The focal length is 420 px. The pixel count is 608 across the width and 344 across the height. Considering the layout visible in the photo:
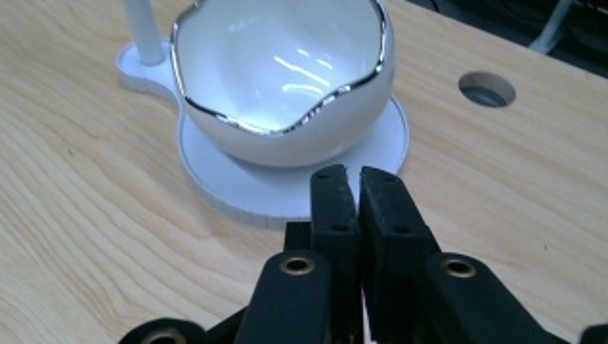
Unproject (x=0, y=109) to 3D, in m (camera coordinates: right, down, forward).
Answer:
(-0.241, -0.049, 0.340)

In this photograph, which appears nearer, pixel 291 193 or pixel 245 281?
pixel 245 281

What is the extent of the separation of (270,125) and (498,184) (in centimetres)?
16.7

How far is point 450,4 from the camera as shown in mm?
1686

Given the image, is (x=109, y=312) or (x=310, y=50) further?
(x=310, y=50)

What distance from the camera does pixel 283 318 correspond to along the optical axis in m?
0.060

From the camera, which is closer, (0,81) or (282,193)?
(282,193)

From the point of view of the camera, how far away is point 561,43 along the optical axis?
60.25 inches

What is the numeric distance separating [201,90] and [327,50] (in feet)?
0.320

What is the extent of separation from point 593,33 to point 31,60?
1.861 meters

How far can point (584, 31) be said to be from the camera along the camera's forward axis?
157.8 cm

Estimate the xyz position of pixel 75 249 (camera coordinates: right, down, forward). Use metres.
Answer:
(-0.140, 0.048, 0.258)

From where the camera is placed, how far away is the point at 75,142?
0.316 m

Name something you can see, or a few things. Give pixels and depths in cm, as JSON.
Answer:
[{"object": "white bowl", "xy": [283, 73], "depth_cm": 30.7}]

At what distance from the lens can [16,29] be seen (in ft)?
1.350

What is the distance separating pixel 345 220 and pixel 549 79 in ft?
1.211

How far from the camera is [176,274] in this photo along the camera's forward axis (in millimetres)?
247

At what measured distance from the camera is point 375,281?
0.079 metres
